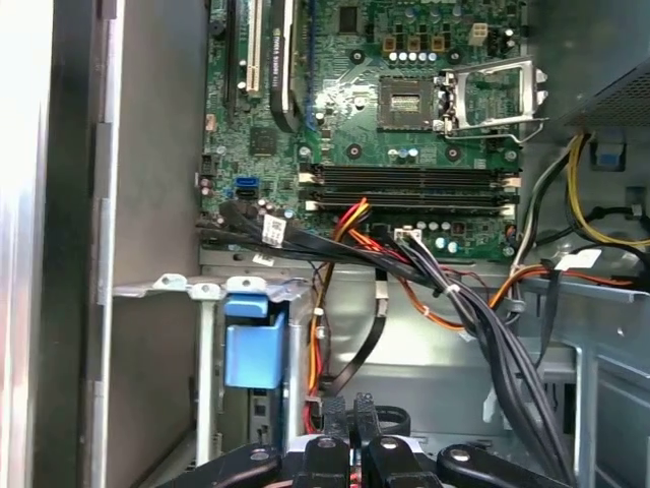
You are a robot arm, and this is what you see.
<question>How far is the spot at (141, 147) from me, looking through this camera? [centimeters] Round it.</question>
<answer>23</answer>
<question>How far does the spot at (365, 315) sit from the spot at (141, 147)? [centimeters] Round it.</question>
<answer>20</answer>
<question>I'd like the distance from the camera to the spot at (65, 105). [centimeters] Round it.</question>
<answer>16</answer>
<question>i need the depth for the spot at (498, 435)
[centimeters] Round it.</question>
<answer>32</answer>
<question>Relative to the camera, is the spot at (365, 315) farther off than the spot at (150, 96)? (yes/no)</question>
<answer>Yes</answer>
